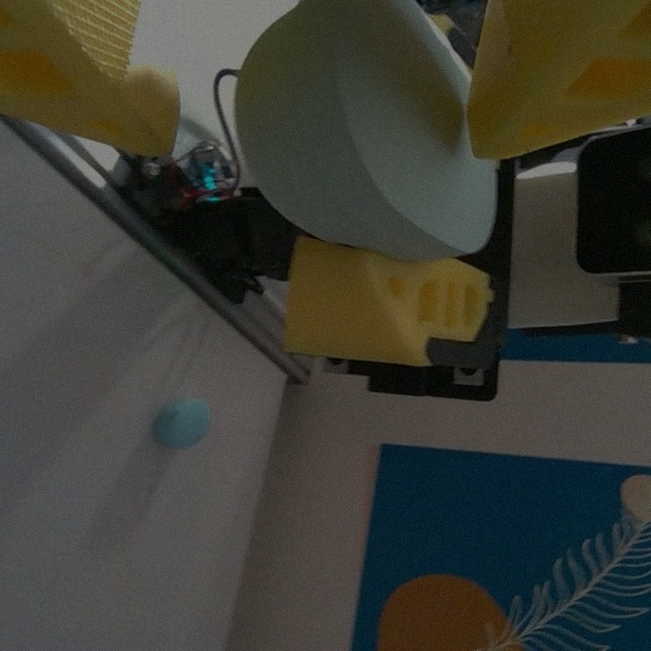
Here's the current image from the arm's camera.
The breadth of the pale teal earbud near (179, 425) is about 5.4 centimetres.
